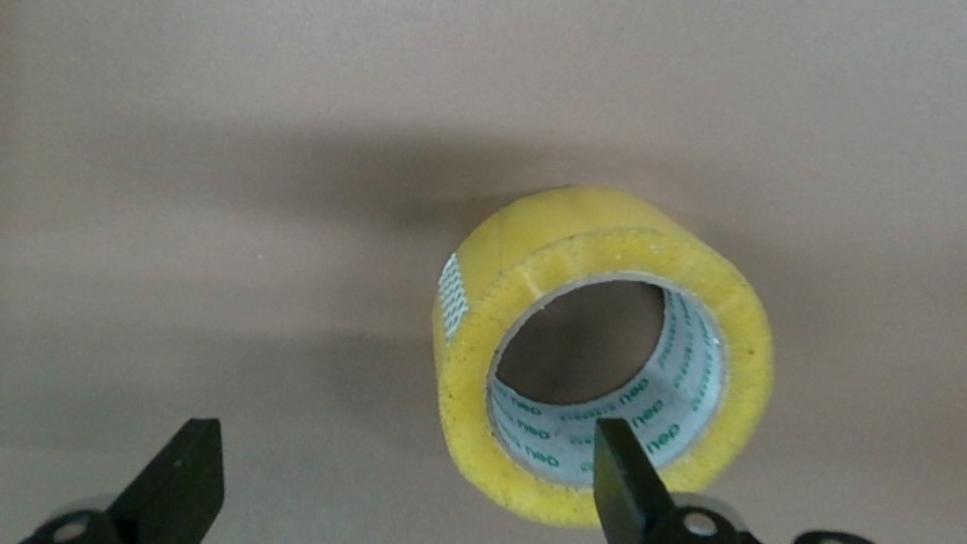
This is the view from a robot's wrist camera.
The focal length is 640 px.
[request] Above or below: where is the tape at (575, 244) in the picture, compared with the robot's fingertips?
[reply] In the picture, the tape at (575, 244) is above the robot's fingertips.
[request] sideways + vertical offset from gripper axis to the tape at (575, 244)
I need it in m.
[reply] It's 0.048 m right and 0.045 m up.
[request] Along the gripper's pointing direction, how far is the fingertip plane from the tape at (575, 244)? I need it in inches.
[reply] Approx. 1.2 in.
